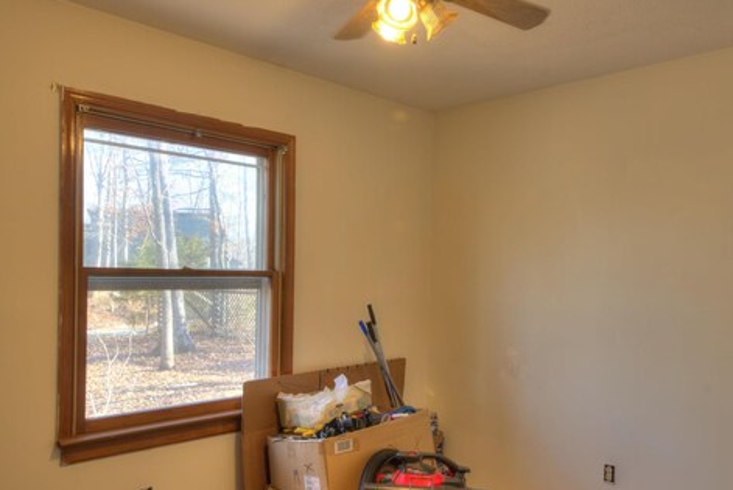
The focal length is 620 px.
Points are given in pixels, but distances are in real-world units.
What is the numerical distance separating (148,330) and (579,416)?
2.29m

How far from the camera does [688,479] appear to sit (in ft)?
9.41

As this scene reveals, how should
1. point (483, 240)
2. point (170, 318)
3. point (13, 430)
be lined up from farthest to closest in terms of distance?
point (483, 240)
point (170, 318)
point (13, 430)

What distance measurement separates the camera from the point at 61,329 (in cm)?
258

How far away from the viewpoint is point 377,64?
129 inches

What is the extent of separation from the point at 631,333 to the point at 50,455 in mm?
2762

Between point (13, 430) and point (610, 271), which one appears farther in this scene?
point (610, 271)

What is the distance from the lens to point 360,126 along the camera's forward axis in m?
3.77

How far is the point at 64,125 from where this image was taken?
2.61 metres

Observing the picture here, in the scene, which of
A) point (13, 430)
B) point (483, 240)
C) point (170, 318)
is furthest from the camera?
point (483, 240)

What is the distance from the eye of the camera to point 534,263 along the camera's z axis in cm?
358

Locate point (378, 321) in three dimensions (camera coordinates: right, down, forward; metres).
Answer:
(0.08, 0.48, 3.82)

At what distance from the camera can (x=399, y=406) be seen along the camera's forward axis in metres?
3.50

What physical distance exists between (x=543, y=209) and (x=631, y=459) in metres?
1.44

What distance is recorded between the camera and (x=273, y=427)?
3.13 m

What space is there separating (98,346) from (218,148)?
1.10 metres

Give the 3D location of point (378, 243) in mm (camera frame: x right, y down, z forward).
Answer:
(81, -7, 3851)

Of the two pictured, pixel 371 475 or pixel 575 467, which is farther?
pixel 575 467

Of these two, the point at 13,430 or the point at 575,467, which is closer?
the point at 13,430

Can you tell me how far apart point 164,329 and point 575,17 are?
7.55 feet

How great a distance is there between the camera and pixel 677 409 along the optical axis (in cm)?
293

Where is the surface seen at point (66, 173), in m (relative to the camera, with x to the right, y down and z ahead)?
(-1.23, -0.29, 2.61)

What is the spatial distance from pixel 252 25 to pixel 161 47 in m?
0.46
